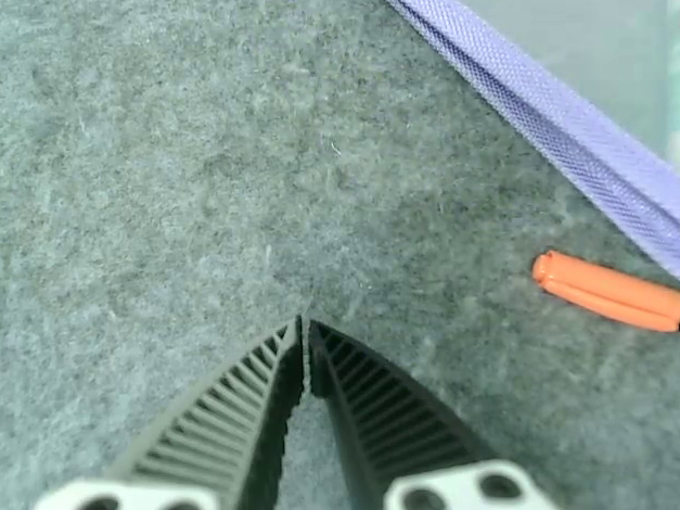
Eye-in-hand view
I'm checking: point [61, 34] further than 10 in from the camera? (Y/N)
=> N
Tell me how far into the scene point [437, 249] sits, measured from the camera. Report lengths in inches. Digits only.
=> 6.1
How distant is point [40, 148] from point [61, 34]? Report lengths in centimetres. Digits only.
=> 4.7
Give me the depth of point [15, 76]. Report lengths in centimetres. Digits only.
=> 18.0
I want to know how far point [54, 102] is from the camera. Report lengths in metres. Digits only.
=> 0.176
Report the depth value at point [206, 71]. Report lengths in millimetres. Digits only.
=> 176
